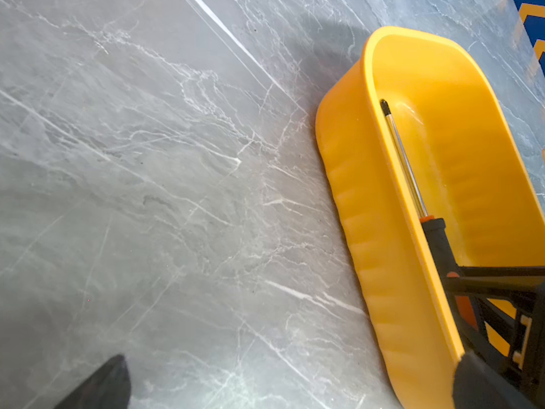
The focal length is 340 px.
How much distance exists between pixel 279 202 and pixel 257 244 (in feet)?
0.098

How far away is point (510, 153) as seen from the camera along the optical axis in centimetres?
25.5

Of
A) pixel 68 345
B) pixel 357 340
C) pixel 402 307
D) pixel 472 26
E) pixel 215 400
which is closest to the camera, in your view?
pixel 68 345

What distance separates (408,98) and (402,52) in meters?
0.071

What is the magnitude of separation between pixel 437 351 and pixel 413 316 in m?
0.019

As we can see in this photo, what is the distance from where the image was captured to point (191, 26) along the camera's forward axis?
20.5cm

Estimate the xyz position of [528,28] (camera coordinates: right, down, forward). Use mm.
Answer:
(539, -346, 644)

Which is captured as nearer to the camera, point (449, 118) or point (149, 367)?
point (149, 367)

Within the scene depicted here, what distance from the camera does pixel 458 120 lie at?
282mm

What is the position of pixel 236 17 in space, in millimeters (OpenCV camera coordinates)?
(-24, -120, 225)

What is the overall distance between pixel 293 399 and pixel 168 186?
0.122 m

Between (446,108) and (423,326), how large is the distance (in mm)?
195

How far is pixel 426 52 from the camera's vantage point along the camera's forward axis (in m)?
0.236

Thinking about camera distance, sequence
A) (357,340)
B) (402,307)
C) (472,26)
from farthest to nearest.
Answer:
(472,26) → (357,340) → (402,307)

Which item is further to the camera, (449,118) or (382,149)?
(449,118)

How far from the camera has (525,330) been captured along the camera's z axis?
17.3cm

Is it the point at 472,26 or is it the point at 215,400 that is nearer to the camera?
the point at 215,400

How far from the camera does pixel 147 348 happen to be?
0.153m

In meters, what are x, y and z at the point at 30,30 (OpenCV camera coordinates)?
(-0.111, -0.075, 0.160)

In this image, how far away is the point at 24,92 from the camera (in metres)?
0.153

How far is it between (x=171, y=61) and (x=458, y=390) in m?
0.194

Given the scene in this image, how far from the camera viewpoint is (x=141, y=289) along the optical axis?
15.7 cm

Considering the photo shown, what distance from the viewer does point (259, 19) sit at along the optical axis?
0.236m
